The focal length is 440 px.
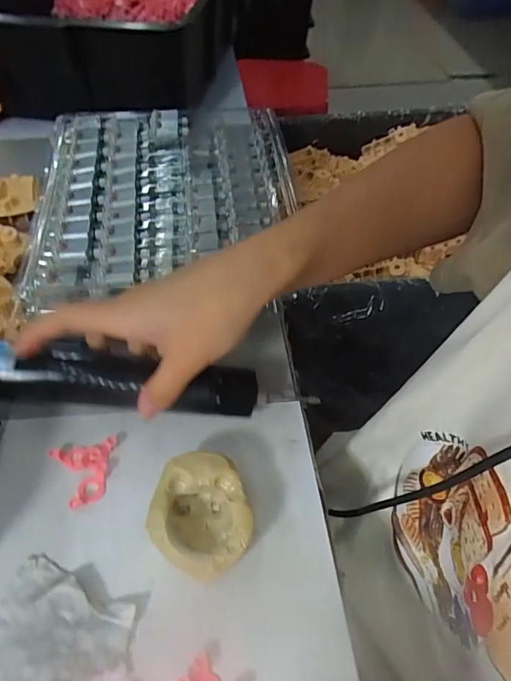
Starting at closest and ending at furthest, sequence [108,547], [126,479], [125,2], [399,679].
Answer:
[108,547] → [126,479] → [399,679] → [125,2]

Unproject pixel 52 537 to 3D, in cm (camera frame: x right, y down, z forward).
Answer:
(-12.6, 12.2, 23.9)

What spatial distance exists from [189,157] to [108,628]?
0.382 metres

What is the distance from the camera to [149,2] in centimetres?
81.1

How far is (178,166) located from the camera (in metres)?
0.412

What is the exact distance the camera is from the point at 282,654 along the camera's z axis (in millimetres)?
210

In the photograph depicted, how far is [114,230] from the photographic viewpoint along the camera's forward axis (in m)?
0.334

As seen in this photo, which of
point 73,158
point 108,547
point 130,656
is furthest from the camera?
point 73,158

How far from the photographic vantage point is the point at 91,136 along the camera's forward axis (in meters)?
0.423

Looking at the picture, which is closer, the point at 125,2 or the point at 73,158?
the point at 73,158

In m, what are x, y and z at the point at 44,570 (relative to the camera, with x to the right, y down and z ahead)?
(-0.125, 0.135, 0.225)

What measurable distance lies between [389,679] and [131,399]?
0.287 meters

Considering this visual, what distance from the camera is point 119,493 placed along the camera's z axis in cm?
26.2

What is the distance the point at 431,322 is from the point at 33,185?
1.526ft

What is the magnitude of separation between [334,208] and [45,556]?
10.42 inches

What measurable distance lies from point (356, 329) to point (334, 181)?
0.934 feet

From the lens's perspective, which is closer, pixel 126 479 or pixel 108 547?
pixel 108 547

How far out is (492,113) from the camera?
299 millimetres

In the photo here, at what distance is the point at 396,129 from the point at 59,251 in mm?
688

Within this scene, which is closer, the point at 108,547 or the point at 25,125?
the point at 108,547

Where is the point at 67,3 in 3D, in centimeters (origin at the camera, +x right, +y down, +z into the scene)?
(-33.3, -56.7, 83.0)

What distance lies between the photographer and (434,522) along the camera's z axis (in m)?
0.303

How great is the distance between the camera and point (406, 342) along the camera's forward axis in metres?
0.572
